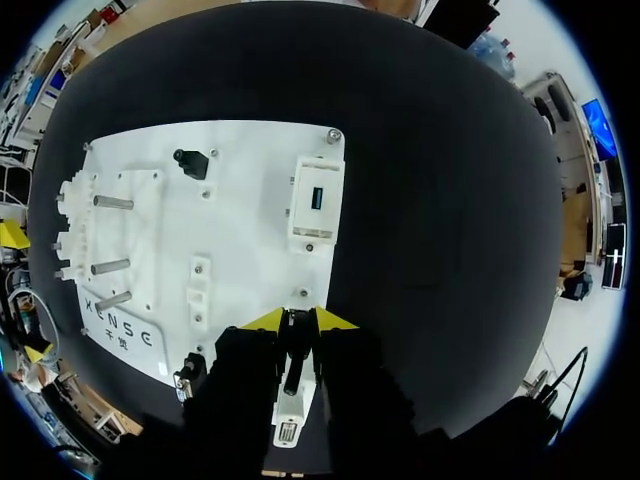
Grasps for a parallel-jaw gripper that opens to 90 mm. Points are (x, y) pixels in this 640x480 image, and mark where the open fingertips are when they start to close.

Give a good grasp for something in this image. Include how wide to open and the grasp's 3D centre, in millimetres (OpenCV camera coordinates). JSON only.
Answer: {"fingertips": [[188, 215], [217, 126]], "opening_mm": 63, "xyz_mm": [-70, -43, 122]}

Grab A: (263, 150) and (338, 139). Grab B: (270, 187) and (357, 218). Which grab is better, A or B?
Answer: B

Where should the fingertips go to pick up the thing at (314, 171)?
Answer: [[275, 197], [353, 207]]

